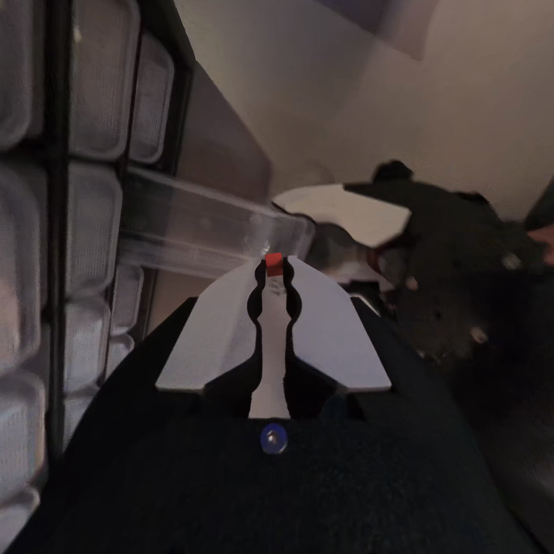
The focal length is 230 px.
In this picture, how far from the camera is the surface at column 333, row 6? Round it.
15cm
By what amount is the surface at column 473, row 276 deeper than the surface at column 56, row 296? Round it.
2cm
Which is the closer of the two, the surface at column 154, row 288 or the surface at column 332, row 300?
The surface at column 332, row 300
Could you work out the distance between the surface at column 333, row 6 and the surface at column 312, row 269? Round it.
18cm
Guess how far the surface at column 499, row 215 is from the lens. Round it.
23cm
